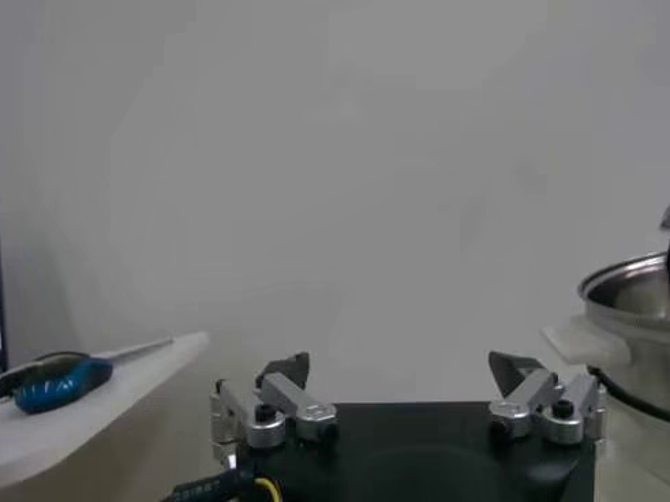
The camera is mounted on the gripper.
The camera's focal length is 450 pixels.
<question>Determine the additional camera distance of the spot at (x=167, y=475) over the spot at (x=566, y=278).</question>
<answer>116 mm</answer>
<question>Tell me the distance from the viewpoint to the spot at (x=416, y=386).</question>
<answer>681 mm</answer>
<question>How far is the spot at (x=416, y=386) away from the spot at (x=83, y=55)?</question>
<answer>720 mm</answer>
<question>I need to know: is the spot at (x=173, y=108) over 1400 mm from the camera?</question>
<answer>No</answer>
<question>Along the viewing direction, how far away is the spot at (x=375, y=202)?</question>
<answer>667 mm</answer>
<question>distance from camera to the spot at (x=83, y=55)?</question>
<answer>720 mm</answer>
